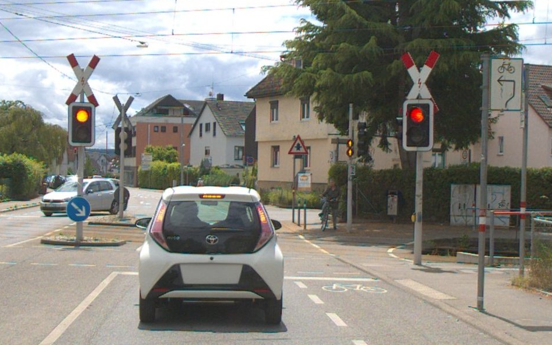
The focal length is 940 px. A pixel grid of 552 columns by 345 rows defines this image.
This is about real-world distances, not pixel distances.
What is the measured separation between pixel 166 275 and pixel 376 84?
75.3 ft

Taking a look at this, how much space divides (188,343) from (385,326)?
2471 millimetres

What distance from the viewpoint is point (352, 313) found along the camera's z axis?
11.4 metres

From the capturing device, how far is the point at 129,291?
13.3m

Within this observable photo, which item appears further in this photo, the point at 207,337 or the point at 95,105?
the point at 95,105

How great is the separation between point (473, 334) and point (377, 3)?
2519 cm

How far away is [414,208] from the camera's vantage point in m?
33.9

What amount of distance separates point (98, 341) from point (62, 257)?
10028 millimetres

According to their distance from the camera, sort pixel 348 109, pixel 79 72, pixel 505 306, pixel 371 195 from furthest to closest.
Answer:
pixel 371 195
pixel 348 109
pixel 79 72
pixel 505 306

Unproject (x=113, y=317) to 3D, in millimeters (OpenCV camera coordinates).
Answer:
(-1870, 1588, 10751)

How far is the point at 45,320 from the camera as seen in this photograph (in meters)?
10.2

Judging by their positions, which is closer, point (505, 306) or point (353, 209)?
point (505, 306)

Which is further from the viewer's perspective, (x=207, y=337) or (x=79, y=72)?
(x=79, y=72)

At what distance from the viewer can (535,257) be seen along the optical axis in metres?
14.2

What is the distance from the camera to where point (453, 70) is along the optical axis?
3208cm

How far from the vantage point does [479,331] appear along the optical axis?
10300 mm

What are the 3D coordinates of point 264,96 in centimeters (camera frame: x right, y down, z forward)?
(-82, -484, 6248)

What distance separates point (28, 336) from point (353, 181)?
22306mm

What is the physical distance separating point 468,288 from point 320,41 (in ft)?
66.3

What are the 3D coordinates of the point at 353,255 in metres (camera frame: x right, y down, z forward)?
(1.88, 1.91, 22.92)

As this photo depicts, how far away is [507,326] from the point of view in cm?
1067

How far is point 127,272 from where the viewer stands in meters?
16.1

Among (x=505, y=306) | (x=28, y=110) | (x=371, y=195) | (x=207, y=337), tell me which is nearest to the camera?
(x=207, y=337)
